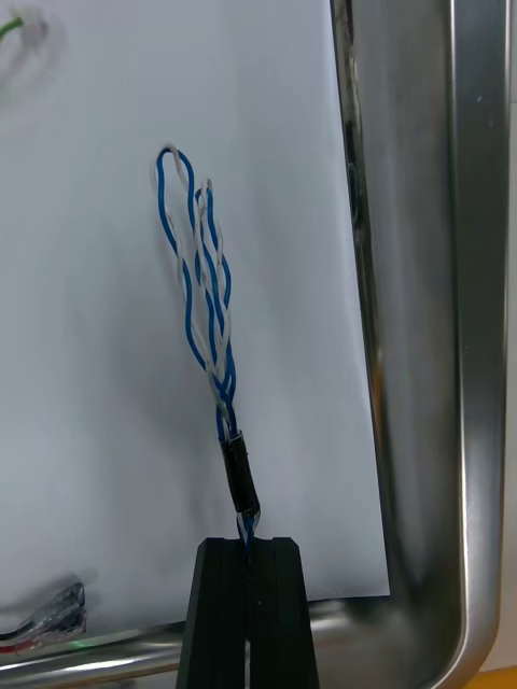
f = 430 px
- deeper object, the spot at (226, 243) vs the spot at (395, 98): The spot at (226, 243).
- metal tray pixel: (475, 323)
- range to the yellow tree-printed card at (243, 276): Not in the image.
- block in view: False.
